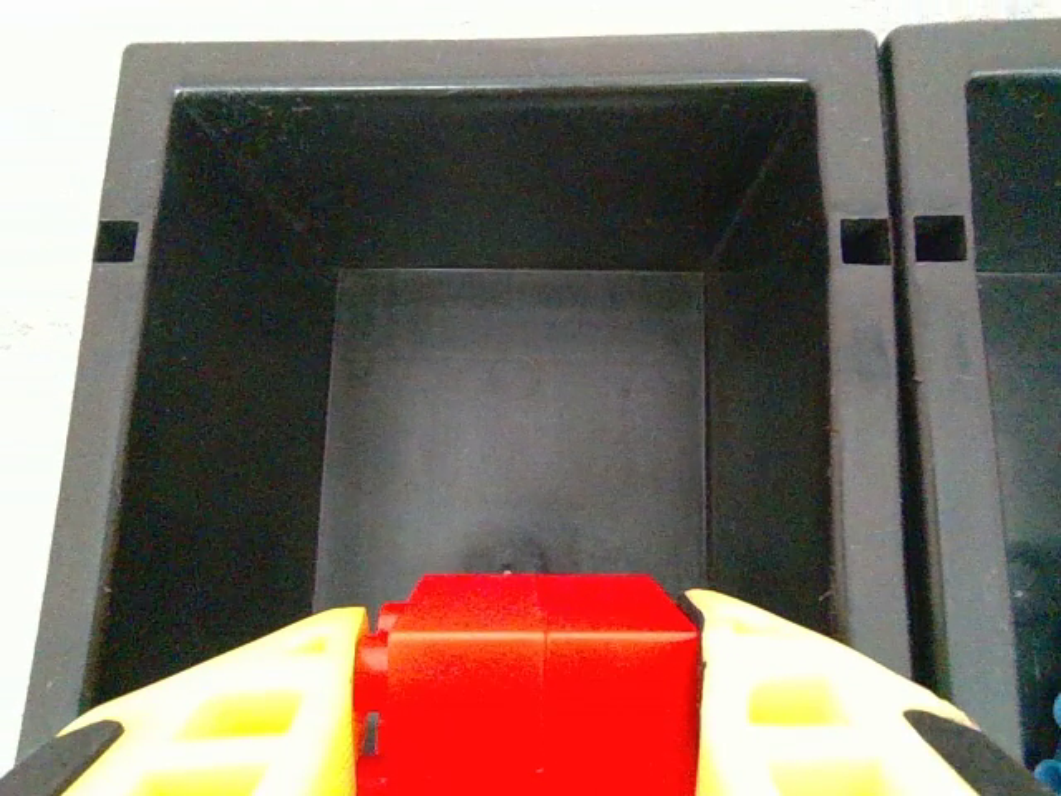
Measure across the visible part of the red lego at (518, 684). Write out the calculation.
True size ≈ 3.9 cm
Edges: (355, 684), (702, 684)
Apparent size = 702 - 355 = 347 px
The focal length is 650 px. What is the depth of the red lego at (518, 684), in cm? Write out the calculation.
Depth = focal length · true size / apparent size = 650 · 3.9 / 347 = 7.3 cm
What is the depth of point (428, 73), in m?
0.103
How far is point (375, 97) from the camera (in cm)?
10.6
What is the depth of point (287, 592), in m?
0.150
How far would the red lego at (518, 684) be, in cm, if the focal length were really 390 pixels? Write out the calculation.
Depth = focal length · true size / apparent size = 390 · 3.9 / 347 = 4.4 cm
